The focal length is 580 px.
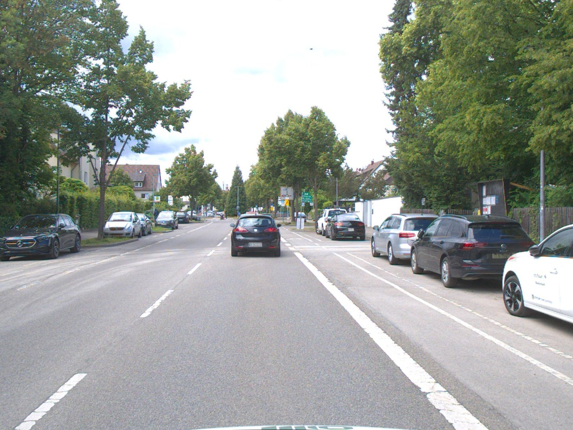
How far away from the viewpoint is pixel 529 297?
861cm

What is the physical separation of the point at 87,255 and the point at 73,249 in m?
1.74

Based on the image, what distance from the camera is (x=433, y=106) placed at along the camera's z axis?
3365cm

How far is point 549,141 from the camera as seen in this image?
15.2 metres

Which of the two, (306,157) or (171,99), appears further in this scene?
(306,157)

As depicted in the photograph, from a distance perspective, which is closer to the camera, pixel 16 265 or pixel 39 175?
pixel 16 265

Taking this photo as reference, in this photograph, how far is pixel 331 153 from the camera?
4529 cm

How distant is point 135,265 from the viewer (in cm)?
1707

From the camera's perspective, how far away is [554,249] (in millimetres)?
8465

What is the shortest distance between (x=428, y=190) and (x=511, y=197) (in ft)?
30.5

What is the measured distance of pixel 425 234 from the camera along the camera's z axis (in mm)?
14284

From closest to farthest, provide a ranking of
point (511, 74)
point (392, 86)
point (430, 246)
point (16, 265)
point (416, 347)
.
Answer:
point (416, 347)
point (430, 246)
point (16, 265)
point (511, 74)
point (392, 86)

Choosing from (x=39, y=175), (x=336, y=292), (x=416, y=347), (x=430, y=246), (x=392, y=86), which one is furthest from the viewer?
(x=392, y=86)

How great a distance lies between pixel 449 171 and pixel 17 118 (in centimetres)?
2044

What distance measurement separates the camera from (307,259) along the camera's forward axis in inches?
746

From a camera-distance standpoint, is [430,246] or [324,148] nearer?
[430,246]

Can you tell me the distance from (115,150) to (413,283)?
21.0 meters

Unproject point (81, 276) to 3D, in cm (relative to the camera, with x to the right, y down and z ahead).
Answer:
(-510, 145, 1433)

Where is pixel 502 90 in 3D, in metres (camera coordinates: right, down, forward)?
(7.61, -4.16, 20.45)

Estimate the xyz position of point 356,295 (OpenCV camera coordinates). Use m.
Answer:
(1.33, 1.45, 11.00)

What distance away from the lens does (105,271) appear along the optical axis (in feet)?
50.6

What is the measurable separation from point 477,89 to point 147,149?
18.2 meters

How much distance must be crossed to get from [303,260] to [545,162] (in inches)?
325
